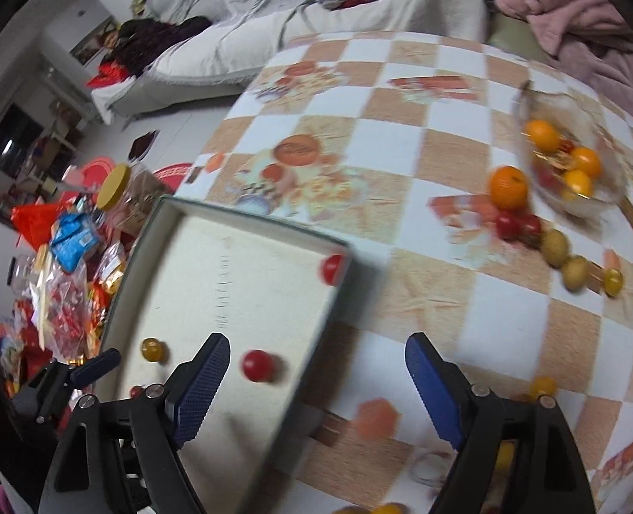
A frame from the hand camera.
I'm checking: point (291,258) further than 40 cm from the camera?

Nope

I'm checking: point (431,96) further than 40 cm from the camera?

Nope

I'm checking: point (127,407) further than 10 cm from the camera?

Nope

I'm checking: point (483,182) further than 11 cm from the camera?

Yep

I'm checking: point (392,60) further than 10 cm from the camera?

Yep

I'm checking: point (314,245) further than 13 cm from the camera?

Yep

